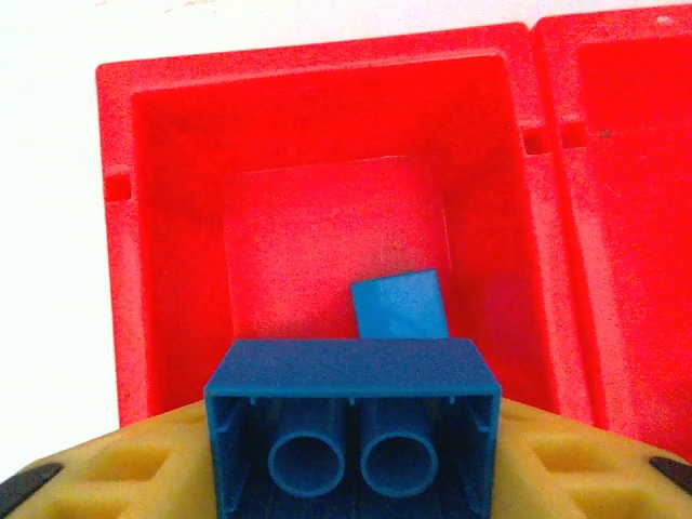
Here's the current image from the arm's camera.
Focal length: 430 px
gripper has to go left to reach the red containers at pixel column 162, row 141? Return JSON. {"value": true}
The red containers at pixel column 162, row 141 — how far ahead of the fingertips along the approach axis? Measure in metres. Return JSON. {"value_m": 0.060}
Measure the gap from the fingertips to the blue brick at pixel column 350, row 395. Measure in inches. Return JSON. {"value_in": 1.1}
